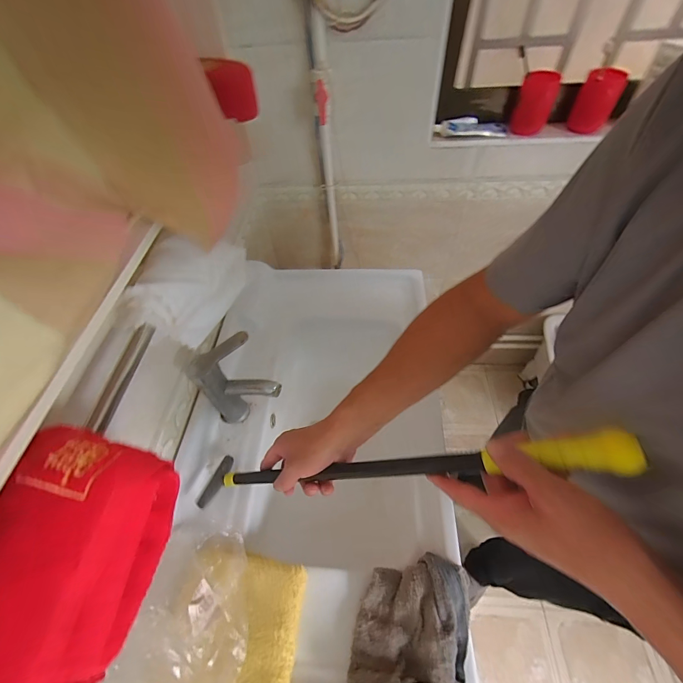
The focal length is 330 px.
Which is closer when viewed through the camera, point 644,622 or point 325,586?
point 644,622

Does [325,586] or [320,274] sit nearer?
[325,586]

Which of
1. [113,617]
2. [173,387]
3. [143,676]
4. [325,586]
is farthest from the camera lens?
[173,387]

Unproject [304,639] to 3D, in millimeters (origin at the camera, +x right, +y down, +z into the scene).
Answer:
(-50, 401, 449)

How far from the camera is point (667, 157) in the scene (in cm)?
19.7

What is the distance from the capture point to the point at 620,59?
86.0cm

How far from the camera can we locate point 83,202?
0.962 ft

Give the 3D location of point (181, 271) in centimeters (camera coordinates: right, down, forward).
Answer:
(-19.1, -8.4, 39.2)

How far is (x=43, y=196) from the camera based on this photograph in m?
0.272

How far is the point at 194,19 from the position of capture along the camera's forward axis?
0.536m

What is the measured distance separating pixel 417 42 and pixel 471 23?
192 mm

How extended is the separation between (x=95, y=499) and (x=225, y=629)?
282 mm

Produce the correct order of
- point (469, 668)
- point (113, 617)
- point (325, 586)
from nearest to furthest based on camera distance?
point (113, 617) → point (469, 668) → point (325, 586)

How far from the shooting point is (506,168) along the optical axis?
0.886 m

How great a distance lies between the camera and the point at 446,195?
3.104ft

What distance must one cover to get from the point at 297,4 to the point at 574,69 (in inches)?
30.24

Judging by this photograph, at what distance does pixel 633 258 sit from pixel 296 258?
108.2 cm

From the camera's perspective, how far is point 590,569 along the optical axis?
8.54 inches

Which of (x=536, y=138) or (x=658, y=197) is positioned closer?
(x=658, y=197)

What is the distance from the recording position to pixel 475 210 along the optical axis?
0.980 m

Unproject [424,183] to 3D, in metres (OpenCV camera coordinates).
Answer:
(0.233, -0.446, 0.919)

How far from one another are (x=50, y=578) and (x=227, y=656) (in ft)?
0.963

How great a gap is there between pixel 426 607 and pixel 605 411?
35.1 centimetres
